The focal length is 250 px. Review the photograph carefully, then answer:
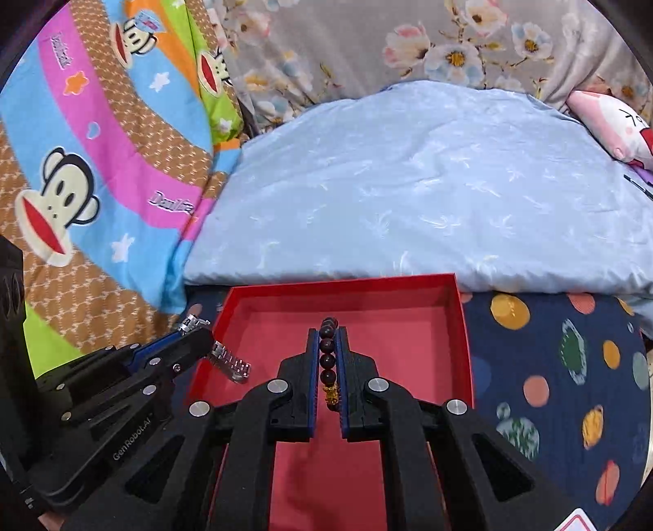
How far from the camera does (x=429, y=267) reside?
9.33 inches

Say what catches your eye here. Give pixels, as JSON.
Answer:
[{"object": "dark bead bracelet", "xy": [329, 348]}]

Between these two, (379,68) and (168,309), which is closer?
(168,309)

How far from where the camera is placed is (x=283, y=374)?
0.088m

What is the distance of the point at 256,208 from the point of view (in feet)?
1.332

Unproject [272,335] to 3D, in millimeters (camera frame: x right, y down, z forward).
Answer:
(-63, 68, 277)

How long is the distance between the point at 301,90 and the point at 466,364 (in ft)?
3.323

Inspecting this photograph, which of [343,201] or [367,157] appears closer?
[343,201]

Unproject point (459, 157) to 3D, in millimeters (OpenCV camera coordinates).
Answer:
(233, -207, 369)

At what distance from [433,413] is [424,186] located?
1.085 ft

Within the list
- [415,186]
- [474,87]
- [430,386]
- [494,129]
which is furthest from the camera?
[474,87]

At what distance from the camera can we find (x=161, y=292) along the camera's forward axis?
0.323 m

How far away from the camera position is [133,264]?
1.106ft

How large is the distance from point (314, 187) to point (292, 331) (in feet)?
0.800

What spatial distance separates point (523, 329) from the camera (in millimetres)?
191

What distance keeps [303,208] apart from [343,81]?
71.1 centimetres

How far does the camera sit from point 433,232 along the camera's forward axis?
26.7 centimetres

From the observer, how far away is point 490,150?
373mm
